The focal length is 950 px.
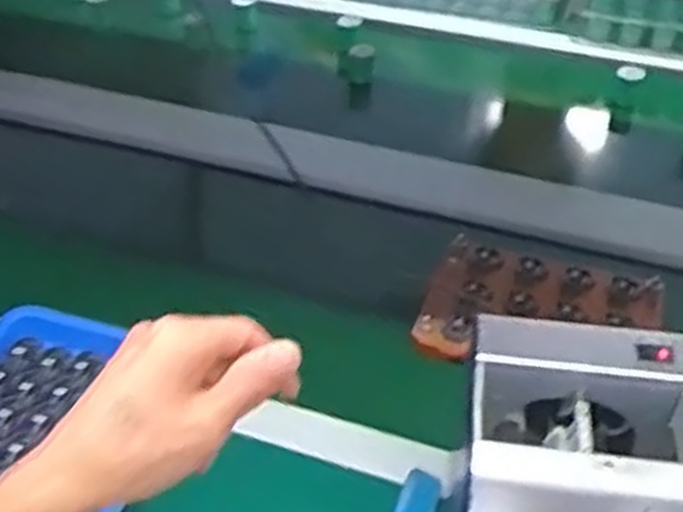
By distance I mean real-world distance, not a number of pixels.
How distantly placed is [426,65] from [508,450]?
1016 millimetres

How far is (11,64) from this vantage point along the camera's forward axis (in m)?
1.53

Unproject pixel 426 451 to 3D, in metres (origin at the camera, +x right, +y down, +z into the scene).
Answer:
(0.069, 0.160, 0.772)

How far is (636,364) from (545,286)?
1.024 ft

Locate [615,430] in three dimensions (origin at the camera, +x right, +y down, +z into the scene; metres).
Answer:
(0.163, 0.105, 0.567)

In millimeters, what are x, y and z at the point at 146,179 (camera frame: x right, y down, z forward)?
(-379, -147, 1853)

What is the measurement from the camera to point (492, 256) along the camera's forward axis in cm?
88.3

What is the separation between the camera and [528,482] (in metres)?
0.49

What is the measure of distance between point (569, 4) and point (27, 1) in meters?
0.80

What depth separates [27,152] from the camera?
163.7 cm

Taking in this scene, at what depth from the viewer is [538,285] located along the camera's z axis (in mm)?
859

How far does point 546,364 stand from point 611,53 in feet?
2.89

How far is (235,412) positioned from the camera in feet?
1.46

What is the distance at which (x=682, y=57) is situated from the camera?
1.29 m

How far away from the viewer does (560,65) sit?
1.46 meters

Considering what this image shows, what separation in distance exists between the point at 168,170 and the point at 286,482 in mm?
1186

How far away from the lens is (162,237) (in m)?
2.01

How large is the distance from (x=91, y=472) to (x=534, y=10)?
107.5 centimetres
